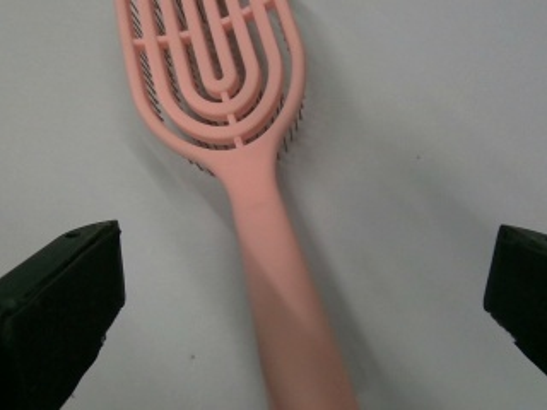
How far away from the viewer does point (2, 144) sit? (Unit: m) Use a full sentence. From where the picture was taken, point (2, 144) is about 0.183 meters away.
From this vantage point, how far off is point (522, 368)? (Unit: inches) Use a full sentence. Point (522, 368) appears at a camera distance of 5.9 inches.
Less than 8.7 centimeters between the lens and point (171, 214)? No.
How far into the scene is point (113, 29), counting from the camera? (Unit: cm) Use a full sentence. The depth of point (113, 29) is 19.9 centimeters.
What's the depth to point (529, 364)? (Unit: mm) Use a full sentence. Relative to the camera, point (529, 364) sits at a depth of 150 millimeters.
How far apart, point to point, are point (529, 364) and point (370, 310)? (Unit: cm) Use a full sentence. Measured point to point, point (529, 364) and point (370, 310) are 6.5 centimeters apart.
